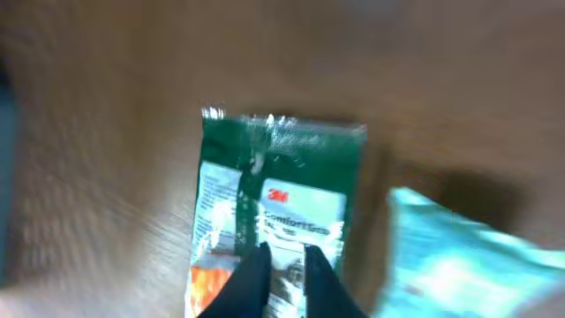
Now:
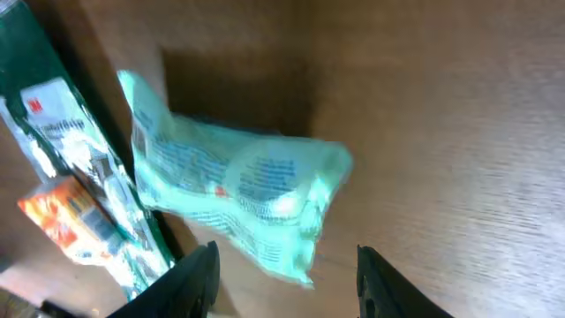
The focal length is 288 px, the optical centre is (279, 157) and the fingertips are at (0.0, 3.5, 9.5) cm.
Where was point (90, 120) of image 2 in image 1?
[340, 236]
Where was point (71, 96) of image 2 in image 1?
[338, 211]
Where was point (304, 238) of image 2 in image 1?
out of view
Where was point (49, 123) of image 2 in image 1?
[288, 217]
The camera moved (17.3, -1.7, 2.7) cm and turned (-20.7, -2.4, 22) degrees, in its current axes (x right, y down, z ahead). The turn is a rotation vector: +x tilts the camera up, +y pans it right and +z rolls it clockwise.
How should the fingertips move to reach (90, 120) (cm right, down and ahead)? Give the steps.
Same point in image 1: (340, 236)
Lens distortion: small
Without the rotation = (340, 236) rotated by (20.7, 2.4, -22) degrees = (357, 102)
Disparity in x = 357 - 90 = 267 px
Pixels from centre = 357 - 279 = 78 px
Depth = (focal length * move right - pixels from centre * move ahead) / disparity = (288 * 17.3 - 78 * 2.7) / 267 = (4982.4 - 210.6) / 267 = 4771.8 / 267 = 17.9 cm
Right of the camera ~ -11.9 cm
Down from the camera ~ -2.3 cm
Offset = (right, down, depth) - fingertips = (-11.9, -2.3, 17.9) - (0.0, 3.5, 9.5) = (-11.9, -5.8, 8.4) cm
Between the fingers? no
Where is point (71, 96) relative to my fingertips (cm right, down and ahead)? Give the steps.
Same point in image 1: (338, 211)
Lens distortion: small
Without the rotation = (338, 211) rotated by (20.7, 2.4, -22) degrees = (347, 79)
Disparity in x = 347 - 71 = 276 px
Pixels from centre = 347 - 279 = 68 px
Depth = (focal length * move right - pixels from centre * move ahead) / disparity = (288 * 17.3 - 68 * 2.7) / 276 = (4982.4 - 183.6) / 276 = 4798.8 / 276 = 17.4 cm
Right of the camera ~ -12.8 cm
Down from the camera ~ -3.8 cm
Offset = (right, down, depth) - fingertips = (-12.8, -3.8, 17.4) - (0.0, 3.5, 9.5) = (-12.8, -7.3, 7.9) cm
Between the fingers? no
